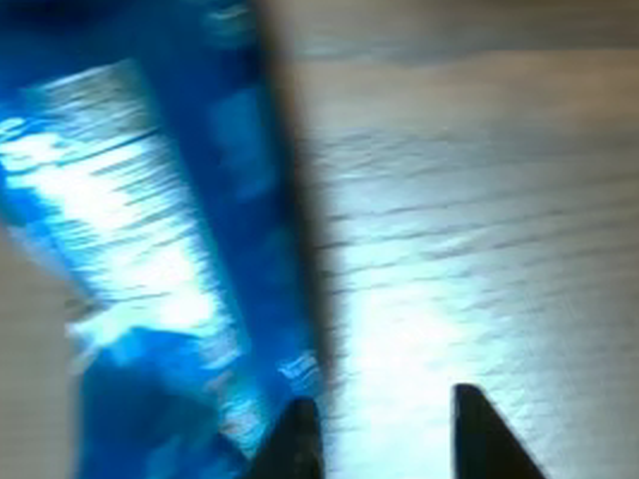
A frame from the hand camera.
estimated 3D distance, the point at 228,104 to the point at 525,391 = 4 in
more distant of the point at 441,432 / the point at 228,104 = the point at 441,432
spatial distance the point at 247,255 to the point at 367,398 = 2 in
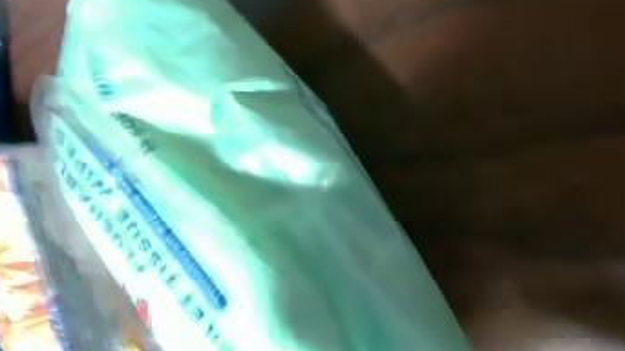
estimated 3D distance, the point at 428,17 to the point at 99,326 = 5 in
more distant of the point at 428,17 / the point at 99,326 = the point at 99,326
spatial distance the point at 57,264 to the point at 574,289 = 6 in
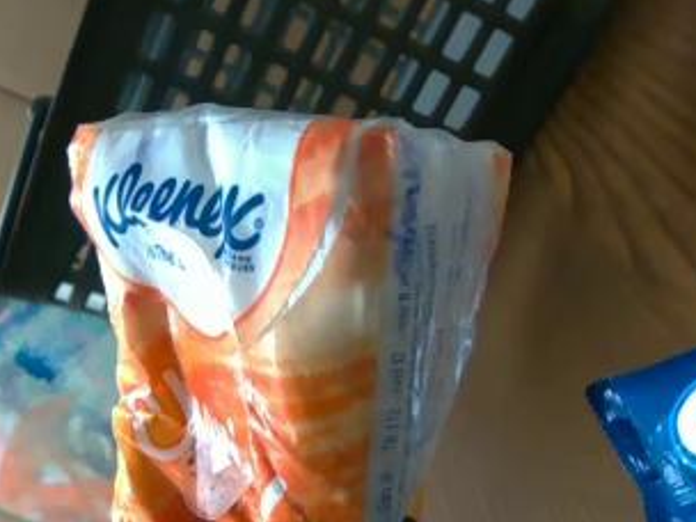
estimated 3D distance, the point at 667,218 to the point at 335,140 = 12 in
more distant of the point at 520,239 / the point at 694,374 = the point at 520,239
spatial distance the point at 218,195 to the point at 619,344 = 11 in
